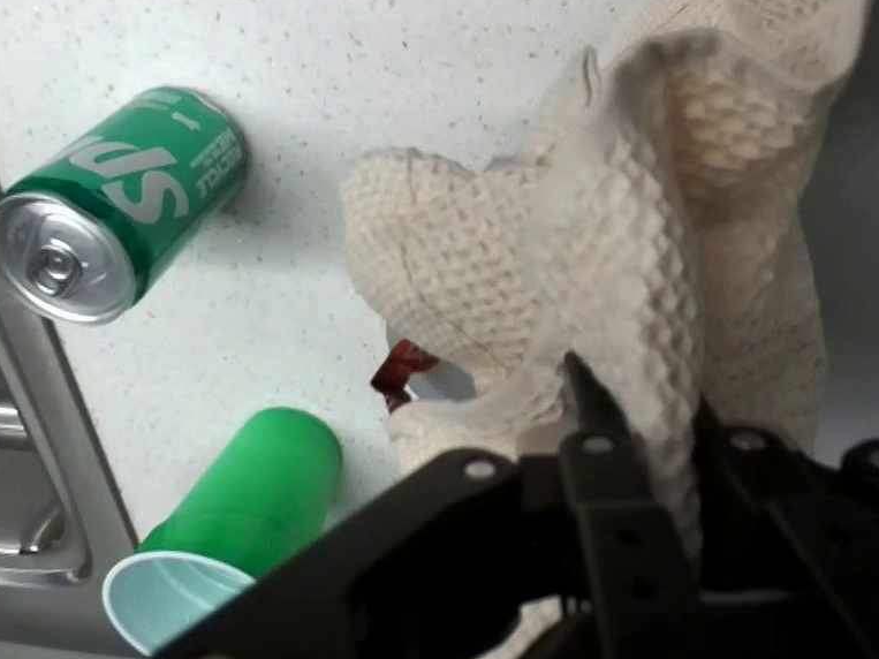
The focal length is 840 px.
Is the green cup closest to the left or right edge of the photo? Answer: left
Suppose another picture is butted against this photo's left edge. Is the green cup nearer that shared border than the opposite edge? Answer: yes
